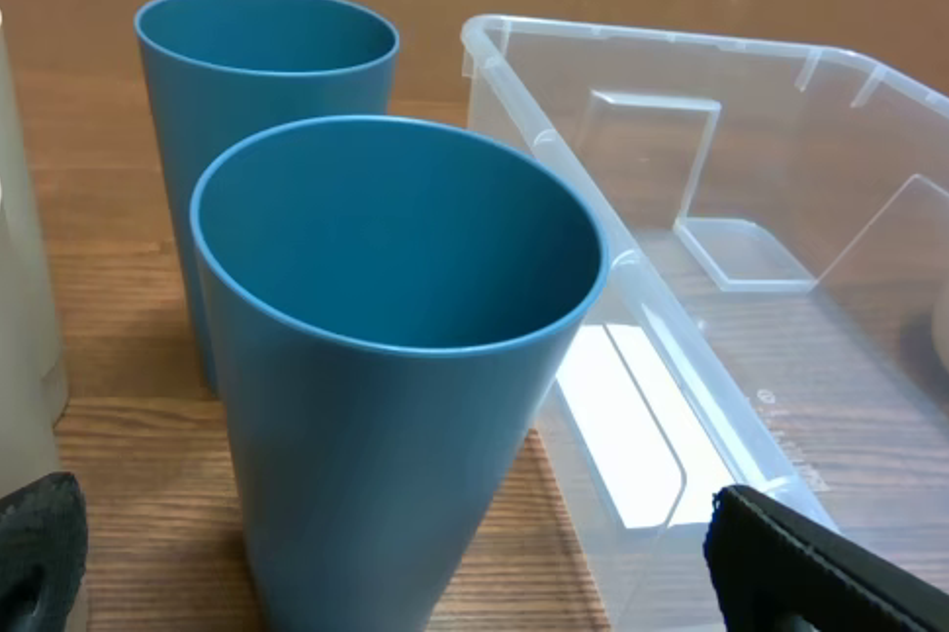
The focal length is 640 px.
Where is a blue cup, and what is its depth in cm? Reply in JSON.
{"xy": [402, 251], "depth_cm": 19.8}
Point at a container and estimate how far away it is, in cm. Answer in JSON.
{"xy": [793, 180], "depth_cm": 44.7}
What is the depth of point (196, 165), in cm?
21.1
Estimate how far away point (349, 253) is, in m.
0.195
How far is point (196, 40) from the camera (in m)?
0.242
